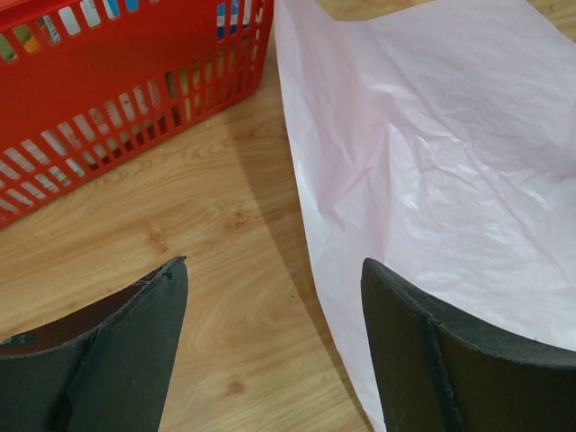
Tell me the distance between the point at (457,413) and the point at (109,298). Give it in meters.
0.082 m

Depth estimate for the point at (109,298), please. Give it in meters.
0.097 m

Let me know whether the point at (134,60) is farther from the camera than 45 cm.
nope

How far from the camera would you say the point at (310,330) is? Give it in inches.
15.0 in

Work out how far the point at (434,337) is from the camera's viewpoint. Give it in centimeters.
8.3 cm

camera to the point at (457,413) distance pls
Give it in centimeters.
7.2 cm

